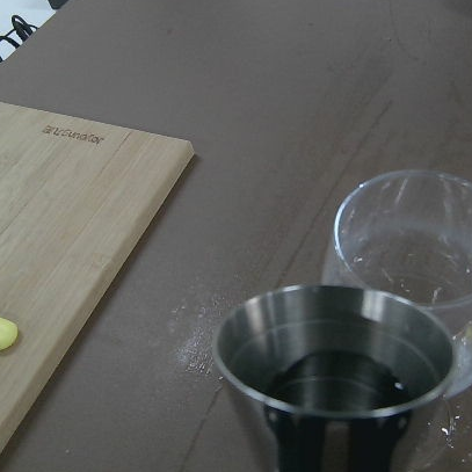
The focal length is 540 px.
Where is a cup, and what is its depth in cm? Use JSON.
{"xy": [336, 372], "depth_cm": 18.3}
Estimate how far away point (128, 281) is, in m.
0.431
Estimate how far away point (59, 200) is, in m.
0.472
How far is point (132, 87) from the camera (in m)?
0.587
